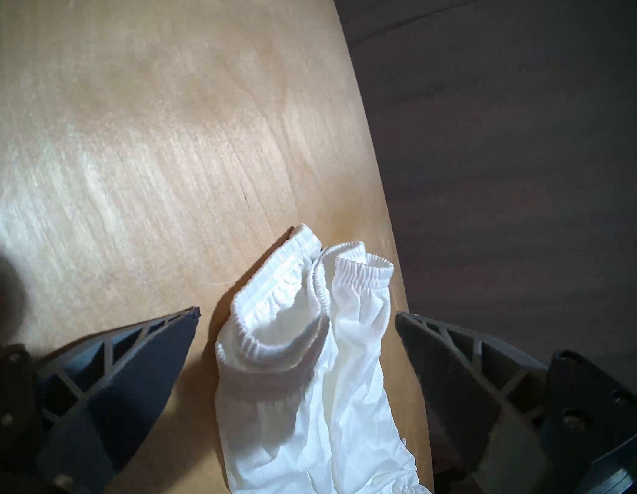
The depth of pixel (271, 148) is 17.2 cm.
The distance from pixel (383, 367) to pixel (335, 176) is 19.6 cm.
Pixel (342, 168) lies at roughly 25.4 cm from the camera.
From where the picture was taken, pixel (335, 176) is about 24.0 cm away.
